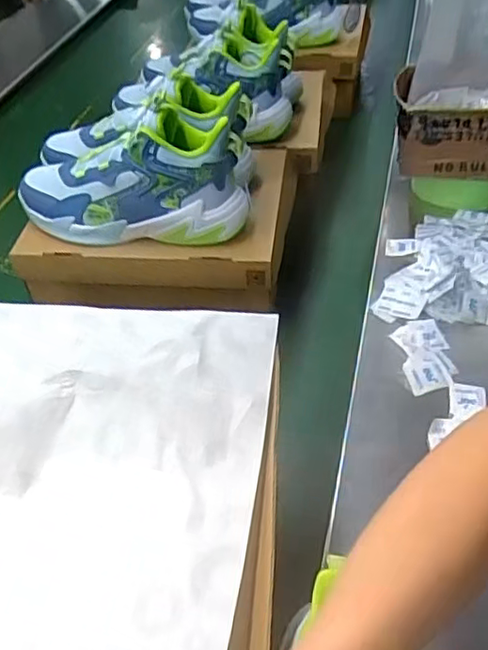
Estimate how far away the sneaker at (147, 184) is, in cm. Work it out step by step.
Edges: (17, 190), (249, 191)
Real span parallel to the image plane: about 27.0 cm
Span in pixels = sqrt((249 - 17)^2 + (191 - 190)^2) = 232 px
Focal length: about 600 px
Depth = focal length * real span / span in pixels = 600 * 27.0 / 232 = 69.8 cm
